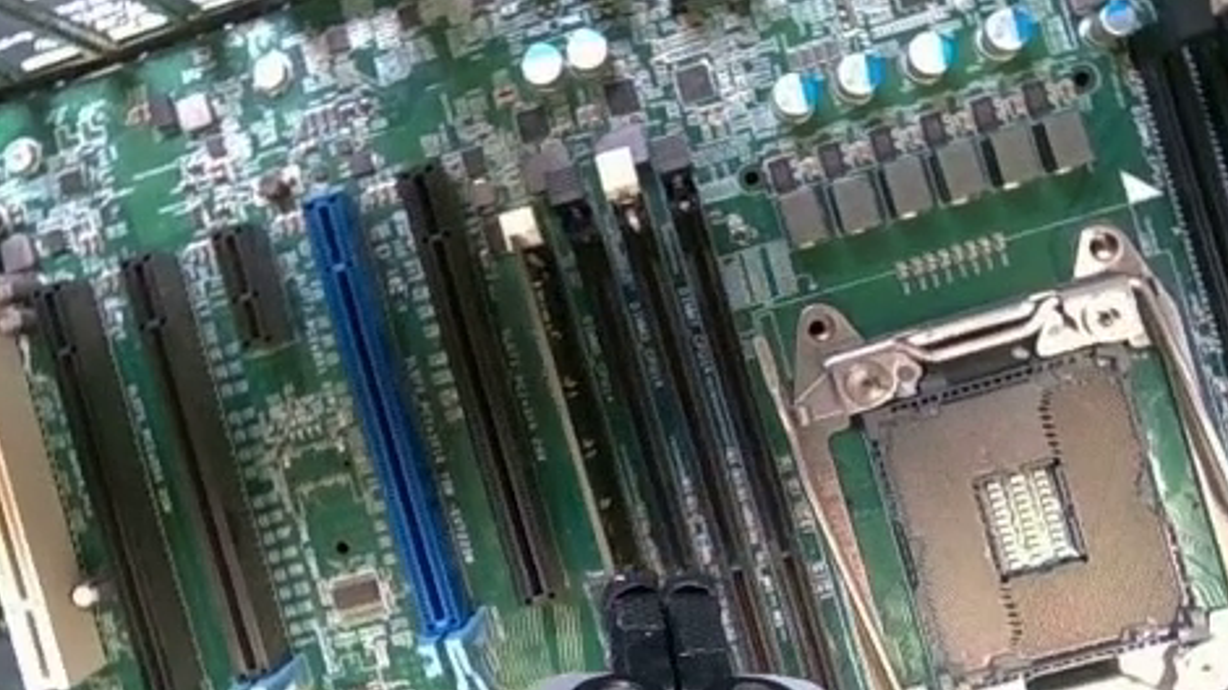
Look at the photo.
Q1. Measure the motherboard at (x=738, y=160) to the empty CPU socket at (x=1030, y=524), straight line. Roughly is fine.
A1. approximately 92 mm

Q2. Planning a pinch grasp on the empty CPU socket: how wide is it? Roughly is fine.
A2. approximately 49 mm

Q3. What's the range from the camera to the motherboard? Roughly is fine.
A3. approximately 206 mm

